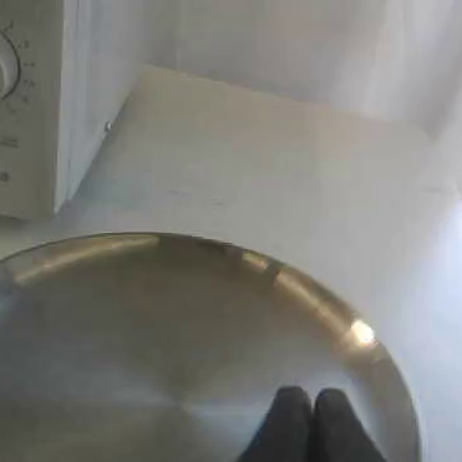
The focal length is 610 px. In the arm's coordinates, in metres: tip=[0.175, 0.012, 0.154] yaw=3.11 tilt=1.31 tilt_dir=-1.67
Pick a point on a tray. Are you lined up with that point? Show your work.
Tray: at (99, 372)
Going straight down, the gripper lands: below the picture
Error right in the picture ~ -0.069 m
Error up in the picture ~ 0.148 m
Picture right, in the arm's axes = (cos(yaw), sin(yaw)) = (cos(3.11), sin(3.11)) = (-1.000, 0.032)
Picture up, in the arm's axes = (-sin(yaw), cos(yaw)) = (-0.032, -1.000)
Move = error right * picture right + error up * picture up = -0.069 * (-1.000, 0.032) + 0.148 * (-0.032, -1.000) = (0.064, -0.150) m
Target = tip + move = (0.175, 0.012) + (0.064, -0.150) = (0.239, -0.138) m
Distance to move = sqrt(0.064**2 + (-0.150)**2) = 0.163 m
Lined up (within 0.02 m)? 0.163 >= 0.02, so no
